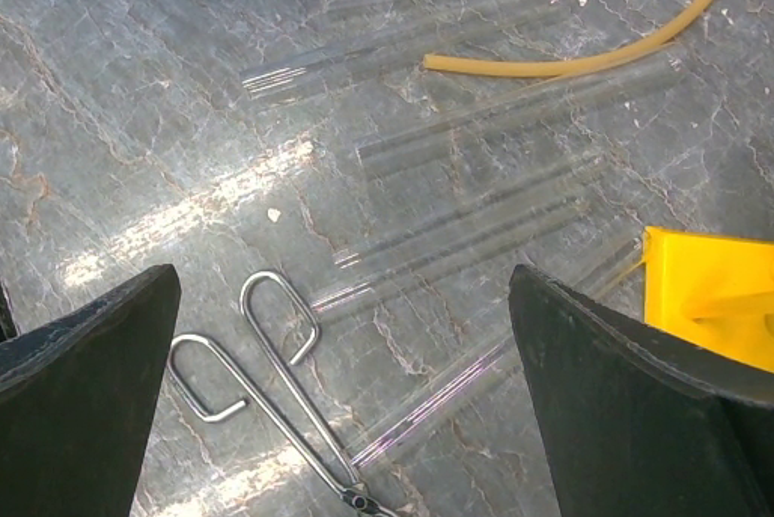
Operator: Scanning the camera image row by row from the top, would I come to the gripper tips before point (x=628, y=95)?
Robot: no
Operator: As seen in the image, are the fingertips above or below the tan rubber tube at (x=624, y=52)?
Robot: below
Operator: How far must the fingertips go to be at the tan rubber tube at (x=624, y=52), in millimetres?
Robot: 239
